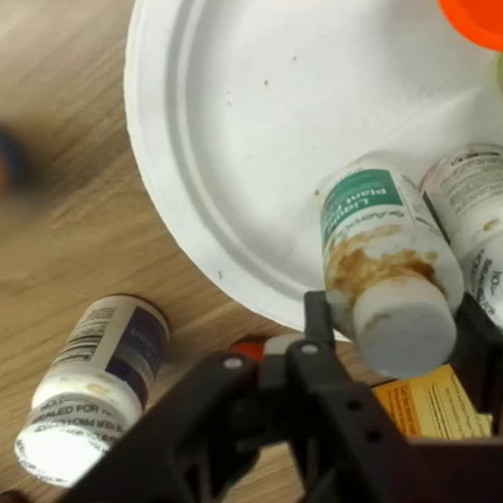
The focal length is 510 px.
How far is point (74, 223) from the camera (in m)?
0.245
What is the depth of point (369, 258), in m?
0.152
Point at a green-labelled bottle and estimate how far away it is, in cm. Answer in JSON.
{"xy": [381, 230], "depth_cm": 15.8}
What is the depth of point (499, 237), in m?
0.161
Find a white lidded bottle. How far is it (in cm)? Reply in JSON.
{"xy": [500, 216], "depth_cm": 16.6}
